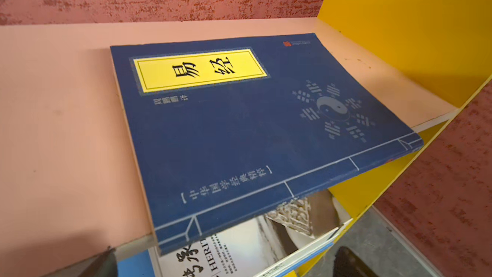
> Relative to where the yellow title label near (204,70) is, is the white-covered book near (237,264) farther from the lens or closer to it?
Farther
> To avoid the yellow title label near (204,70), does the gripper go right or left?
Right
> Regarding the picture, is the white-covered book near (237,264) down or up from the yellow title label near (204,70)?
Down
